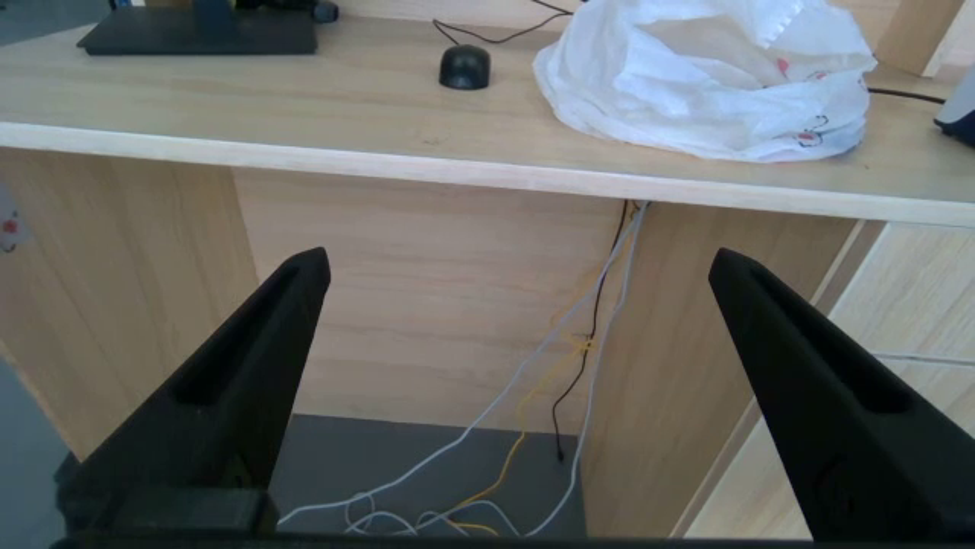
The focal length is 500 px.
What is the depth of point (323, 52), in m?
0.565
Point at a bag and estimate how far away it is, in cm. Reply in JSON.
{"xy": [764, 55], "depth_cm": 50.0}
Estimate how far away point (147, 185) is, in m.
0.689
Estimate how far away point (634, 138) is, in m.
0.393
